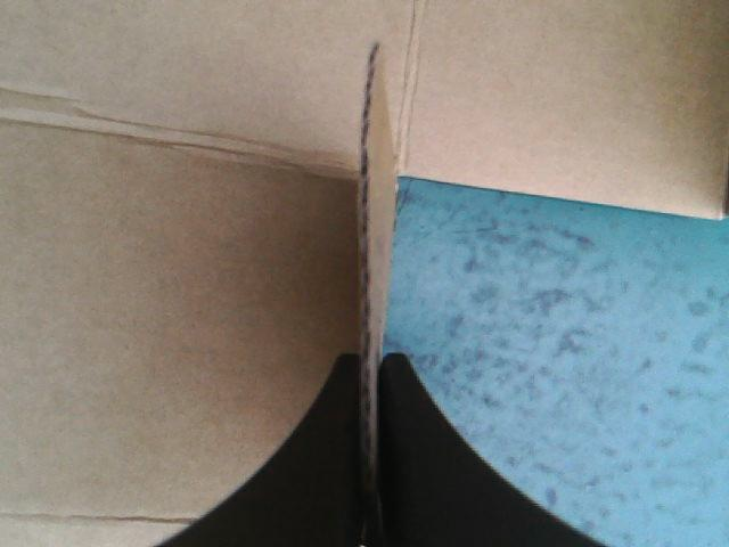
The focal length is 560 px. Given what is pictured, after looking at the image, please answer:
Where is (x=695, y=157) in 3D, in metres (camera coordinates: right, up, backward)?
(0.102, 0.027, -0.175)

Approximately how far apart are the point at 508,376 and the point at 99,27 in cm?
15.0

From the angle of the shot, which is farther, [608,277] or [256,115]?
[608,277]

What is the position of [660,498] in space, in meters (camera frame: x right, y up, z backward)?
(0.095, -0.081, -0.182)

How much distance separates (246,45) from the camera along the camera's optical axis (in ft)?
0.505

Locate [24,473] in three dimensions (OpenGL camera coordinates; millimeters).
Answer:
(-89, -60, -150)

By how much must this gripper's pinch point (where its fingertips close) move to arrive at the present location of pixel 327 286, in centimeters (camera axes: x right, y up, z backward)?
(-1.2, 2.1, -3.8)

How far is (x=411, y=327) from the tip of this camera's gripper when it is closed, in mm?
46

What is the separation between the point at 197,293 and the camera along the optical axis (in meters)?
0.155

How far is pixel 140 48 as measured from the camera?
0.150 meters

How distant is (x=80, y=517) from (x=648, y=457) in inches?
6.66

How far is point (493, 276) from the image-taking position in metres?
0.170

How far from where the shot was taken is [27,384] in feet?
0.488

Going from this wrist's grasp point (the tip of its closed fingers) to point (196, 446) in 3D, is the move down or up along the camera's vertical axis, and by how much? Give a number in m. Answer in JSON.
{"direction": "down", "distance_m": 0.023}

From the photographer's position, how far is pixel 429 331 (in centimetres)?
16.7

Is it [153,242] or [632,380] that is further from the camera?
[632,380]

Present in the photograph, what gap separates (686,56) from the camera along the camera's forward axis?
0.173 m

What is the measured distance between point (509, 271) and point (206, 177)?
0.092 meters

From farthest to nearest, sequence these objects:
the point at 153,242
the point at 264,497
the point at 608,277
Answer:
the point at 608,277 > the point at 153,242 > the point at 264,497

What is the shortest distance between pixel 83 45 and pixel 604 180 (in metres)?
0.151

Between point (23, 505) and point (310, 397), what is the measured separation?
0.080m

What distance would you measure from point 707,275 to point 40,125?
20.1cm

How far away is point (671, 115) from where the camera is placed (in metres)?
0.173

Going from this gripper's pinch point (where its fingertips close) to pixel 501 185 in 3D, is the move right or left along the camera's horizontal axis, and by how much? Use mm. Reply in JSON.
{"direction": "right", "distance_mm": 40}

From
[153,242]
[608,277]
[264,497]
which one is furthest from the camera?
[608,277]

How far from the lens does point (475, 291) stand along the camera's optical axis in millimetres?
169
